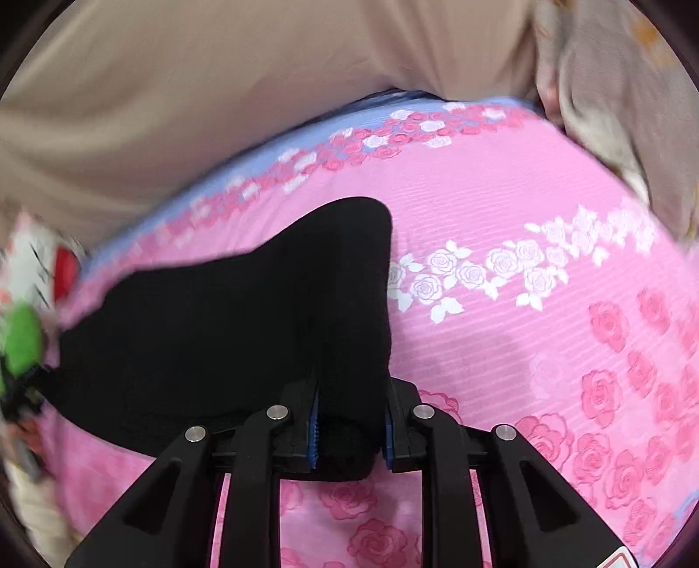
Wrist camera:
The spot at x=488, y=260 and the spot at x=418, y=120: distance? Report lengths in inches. 11.4 inches.
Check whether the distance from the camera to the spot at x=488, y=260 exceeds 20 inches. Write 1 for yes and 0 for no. 0
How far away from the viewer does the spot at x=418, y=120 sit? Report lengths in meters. 0.333 meters.
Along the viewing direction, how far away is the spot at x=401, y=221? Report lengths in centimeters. 20.6 centimeters.
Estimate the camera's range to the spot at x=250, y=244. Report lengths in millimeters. 259 millimeters.
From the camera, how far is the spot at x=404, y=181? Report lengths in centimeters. 24.2 centimeters.
